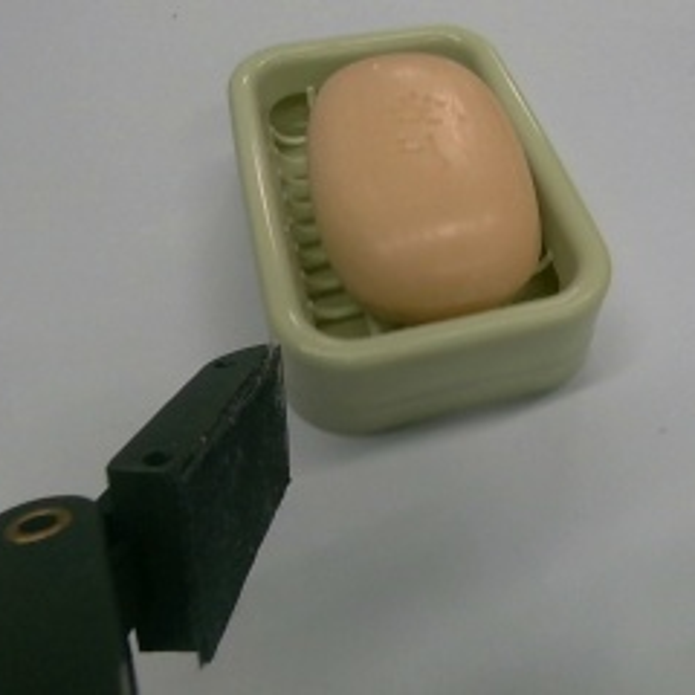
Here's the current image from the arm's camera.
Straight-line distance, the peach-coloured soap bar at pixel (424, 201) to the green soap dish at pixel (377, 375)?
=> Roughly 42 millimetres
